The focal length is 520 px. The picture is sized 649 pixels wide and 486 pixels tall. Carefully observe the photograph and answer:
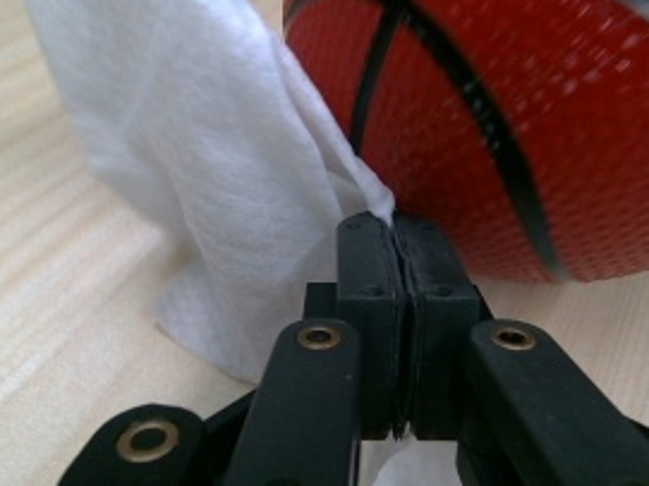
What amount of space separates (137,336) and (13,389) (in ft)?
0.090

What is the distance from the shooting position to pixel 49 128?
15.8 centimetres

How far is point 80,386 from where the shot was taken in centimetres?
11.9

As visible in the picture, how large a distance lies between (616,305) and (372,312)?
0.120 meters

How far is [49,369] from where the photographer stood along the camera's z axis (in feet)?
0.393

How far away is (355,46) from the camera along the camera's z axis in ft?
0.326

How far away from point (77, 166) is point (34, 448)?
0.078m

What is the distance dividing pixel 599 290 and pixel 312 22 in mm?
120

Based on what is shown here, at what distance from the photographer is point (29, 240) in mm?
137

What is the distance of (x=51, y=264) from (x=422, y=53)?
4.12 inches

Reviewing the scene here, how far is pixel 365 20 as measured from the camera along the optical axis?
95 millimetres

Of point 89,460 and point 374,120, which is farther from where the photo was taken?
point 374,120

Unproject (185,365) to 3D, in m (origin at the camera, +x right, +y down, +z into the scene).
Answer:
(-0.033, 0.029, 0.126)

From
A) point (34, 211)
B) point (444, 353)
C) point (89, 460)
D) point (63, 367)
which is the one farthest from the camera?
point (34, 211)

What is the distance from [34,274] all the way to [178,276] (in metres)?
0.035

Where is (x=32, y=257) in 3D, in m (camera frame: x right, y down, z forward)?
(-0.074, 0.004, 0.134)

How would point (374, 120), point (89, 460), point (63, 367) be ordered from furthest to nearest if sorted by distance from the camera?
point (63, 367), point (374, 120), point (89, 460)

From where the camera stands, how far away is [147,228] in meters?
0.145

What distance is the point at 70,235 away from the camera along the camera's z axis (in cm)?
14.0

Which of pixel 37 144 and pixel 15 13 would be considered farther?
pixel 15 13

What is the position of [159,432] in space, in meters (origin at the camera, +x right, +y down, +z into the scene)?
(-0.019, 0.021, 0.060)

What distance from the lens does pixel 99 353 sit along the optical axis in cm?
12.4

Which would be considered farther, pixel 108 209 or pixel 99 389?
pixel 108 209
